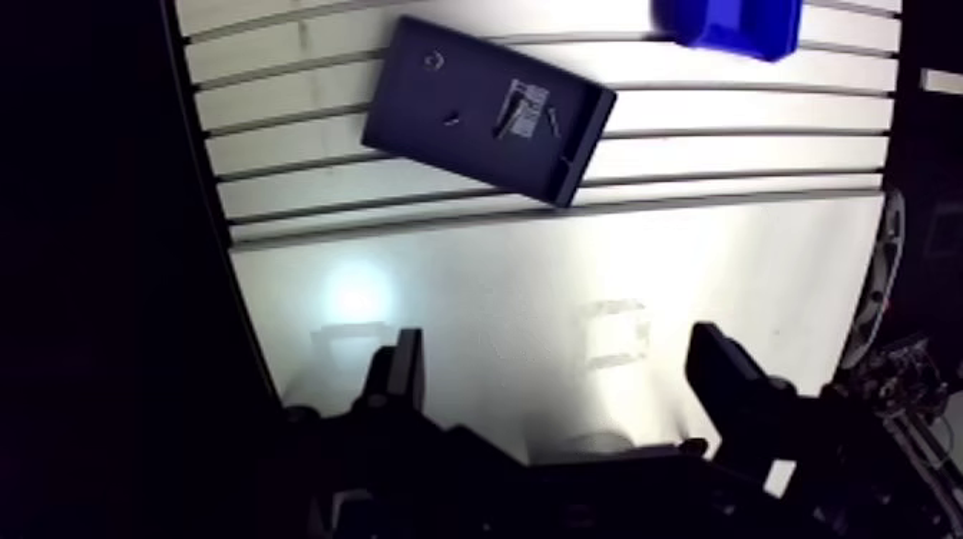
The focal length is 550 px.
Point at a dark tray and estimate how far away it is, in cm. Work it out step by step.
Position in the image: (483, 112)
Edges: (469, 176), (509, 50)
Apparent size = √((509 - 469)² + (176 - 50)²) = 132 px
Physical size ≈ 12.7 cm
Depth = focal length × physical size / apparent size = 550 × 12.7 / 132 = 52.9 cm
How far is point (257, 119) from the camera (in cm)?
50.5
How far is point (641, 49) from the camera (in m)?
0.48
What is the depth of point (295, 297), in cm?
59.0
